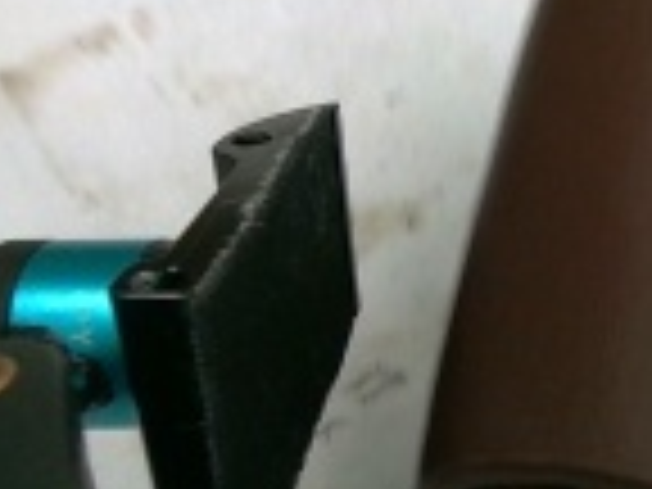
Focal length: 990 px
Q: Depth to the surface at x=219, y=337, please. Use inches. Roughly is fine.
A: 3
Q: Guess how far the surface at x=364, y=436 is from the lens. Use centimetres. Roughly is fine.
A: 15
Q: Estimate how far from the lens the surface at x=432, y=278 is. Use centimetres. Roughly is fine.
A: 17
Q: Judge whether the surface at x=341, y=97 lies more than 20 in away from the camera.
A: no
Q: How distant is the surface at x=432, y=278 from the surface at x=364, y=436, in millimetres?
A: 29
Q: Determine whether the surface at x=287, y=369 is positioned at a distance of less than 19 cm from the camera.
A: yes
